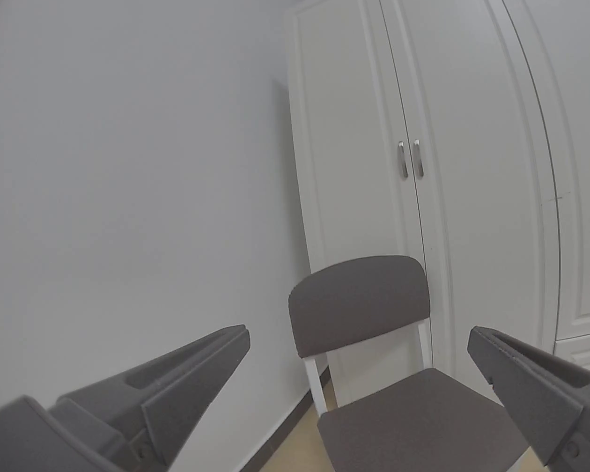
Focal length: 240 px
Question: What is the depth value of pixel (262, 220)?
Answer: 1017 millimeters

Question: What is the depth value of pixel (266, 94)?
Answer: 1062 millimeters

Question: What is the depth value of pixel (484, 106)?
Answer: 467 millimeters

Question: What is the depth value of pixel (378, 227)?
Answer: 706 millimeters

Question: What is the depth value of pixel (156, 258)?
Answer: 642 millimeters

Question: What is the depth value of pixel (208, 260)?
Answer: 786 millimeters

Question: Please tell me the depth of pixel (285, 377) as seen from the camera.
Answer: 1007 millimeters

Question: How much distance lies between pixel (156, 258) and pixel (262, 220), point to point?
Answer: 466 millimeters

